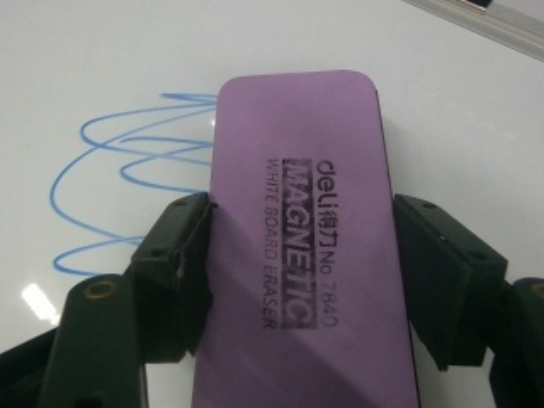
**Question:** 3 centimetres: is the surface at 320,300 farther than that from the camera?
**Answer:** yes

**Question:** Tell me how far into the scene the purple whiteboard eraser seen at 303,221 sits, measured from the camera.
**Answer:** 8.6 centimetres

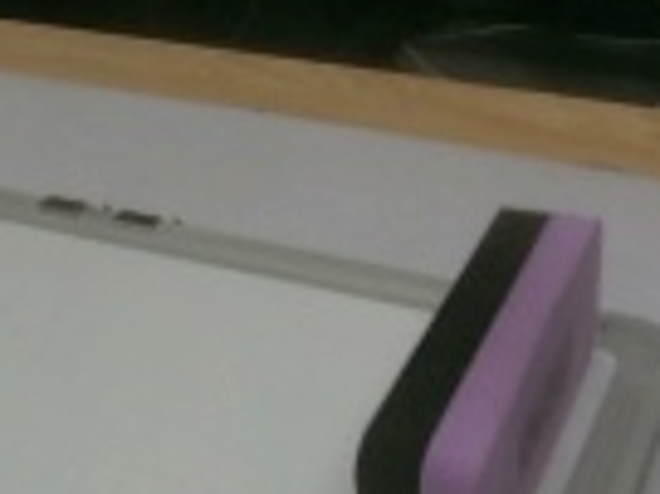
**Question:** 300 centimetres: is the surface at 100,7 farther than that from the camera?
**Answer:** no

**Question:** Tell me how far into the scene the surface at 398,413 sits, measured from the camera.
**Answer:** 23.2 centimetres

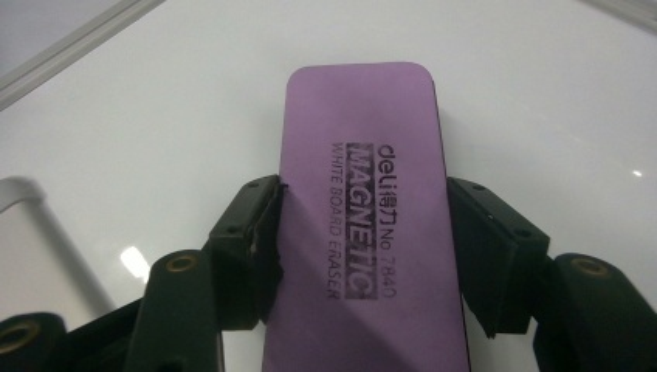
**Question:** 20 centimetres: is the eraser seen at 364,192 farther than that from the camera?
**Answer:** no

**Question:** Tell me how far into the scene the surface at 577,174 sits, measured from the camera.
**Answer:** 12.5 centimetres

